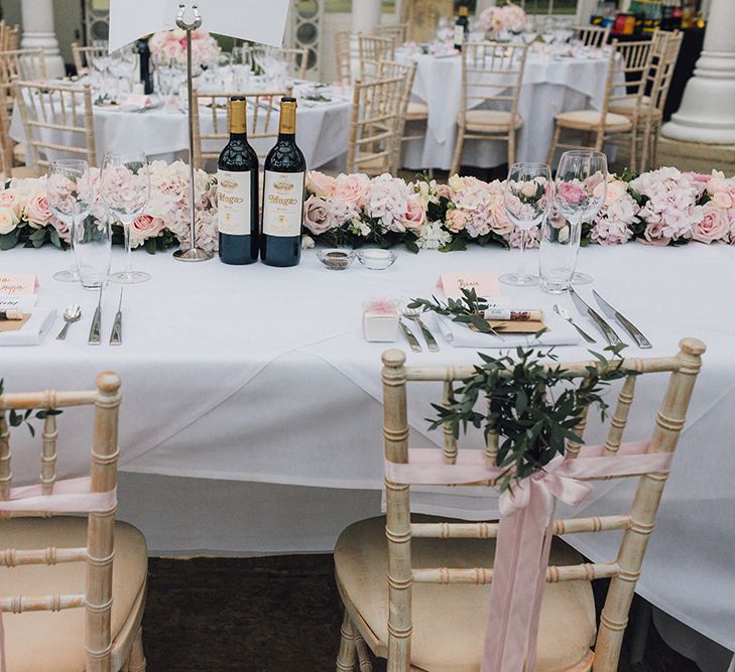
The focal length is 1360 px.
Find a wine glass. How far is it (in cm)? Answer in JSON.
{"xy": [581, 191], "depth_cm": 233.7}
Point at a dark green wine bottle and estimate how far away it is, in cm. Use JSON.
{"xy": [284, 194], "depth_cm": 231.8}
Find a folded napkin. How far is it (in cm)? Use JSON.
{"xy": [509, 340], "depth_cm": 210.7}
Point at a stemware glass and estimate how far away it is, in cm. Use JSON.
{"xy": [126, 199], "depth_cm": 226.5}
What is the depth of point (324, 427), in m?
2.085
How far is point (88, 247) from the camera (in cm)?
228.4
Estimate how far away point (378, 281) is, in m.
2.394
